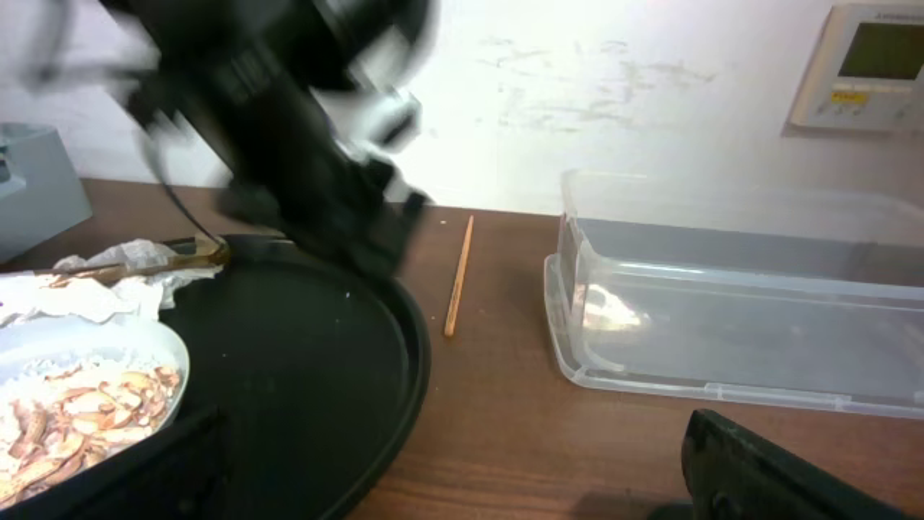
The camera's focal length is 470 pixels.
[request] Should the photographer's focus distance for the food at column 81, row 413 be set nearer or farther compared with that for the wooden chopstick at column 464, row 257?
[reply] nearer
[request] Suppose a lens blur is added that grows stronger with distance from the camera. Which of the food at column 81, row 413 or the wooden chopstick at column 464, row 257 would be more blurred?
[reply] the wooden chopstick
[request] Hand placement for shoving the food at column 81, row 413 toward the gripper: left or right side of it, from the camera's view?
[reply] left
[request] Dragging a cursor across the photo from the left edge to the right edge, which would it pass first, the food at column 81, row 413 or the wooden chopstick at column 464, row 257?
[reply] the food
